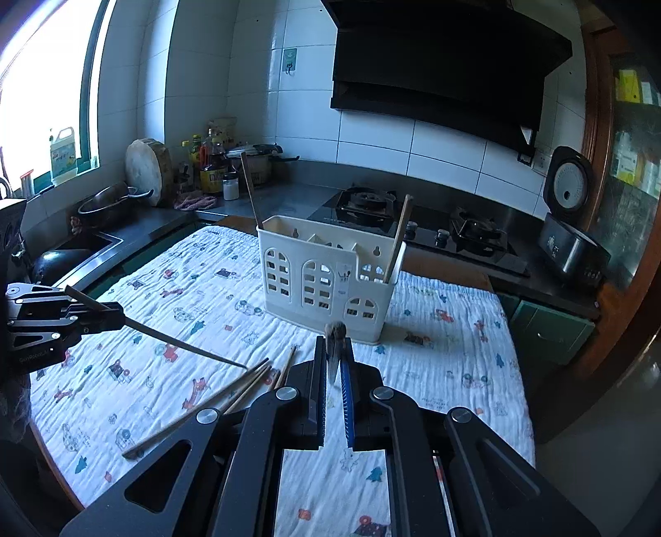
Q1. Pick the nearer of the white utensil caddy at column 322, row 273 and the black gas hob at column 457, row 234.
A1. Comparing the white utensil caddy at column 322, row 273 and the black gas hob at column 457, row 234, the smaller distance from the camera belongs to the white utensil caddy.

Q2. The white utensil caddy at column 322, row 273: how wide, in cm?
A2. Edge to edge, the white utensil caddy at column 322, row 273 spans 18.3 cm.

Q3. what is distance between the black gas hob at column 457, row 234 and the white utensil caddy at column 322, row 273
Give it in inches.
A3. From the black gas hob at column 457, row 234 to the white utensil caddy at column 322, row 273 it is 27.3 in.

